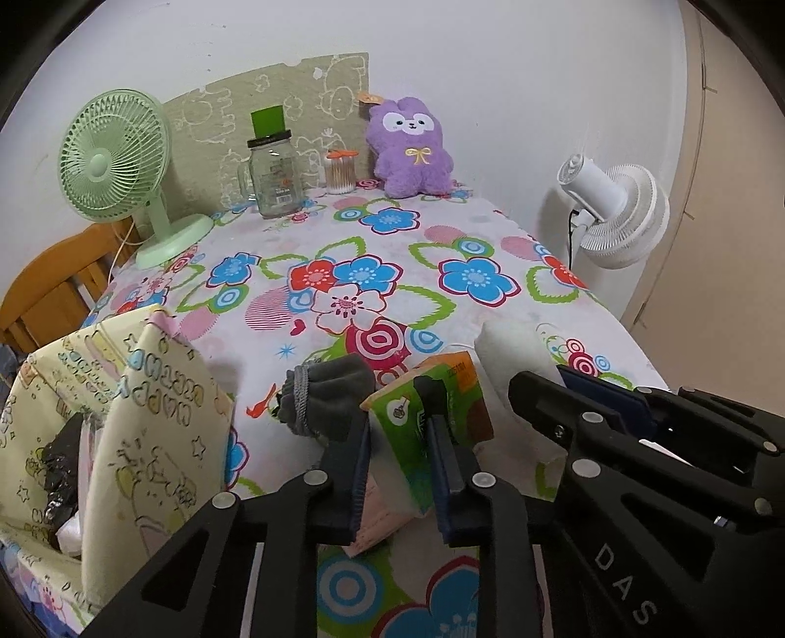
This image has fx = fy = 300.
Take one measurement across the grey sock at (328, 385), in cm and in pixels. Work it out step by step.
True size ≈ 5.1 cm
Endpoints: (308, 437), (340, 357)
Size in pixels = √((340 − 308)² + (437 − 357)²) = 86 px
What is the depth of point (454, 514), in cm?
6.8
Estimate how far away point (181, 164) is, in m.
0.417
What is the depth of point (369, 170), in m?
0.549
